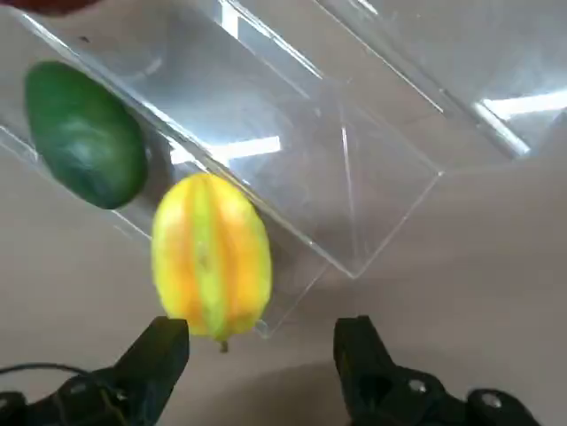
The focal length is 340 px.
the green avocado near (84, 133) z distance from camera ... 18.5 cm
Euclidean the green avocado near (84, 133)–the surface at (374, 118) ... 20.6 cm
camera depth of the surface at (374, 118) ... 27.7 cm
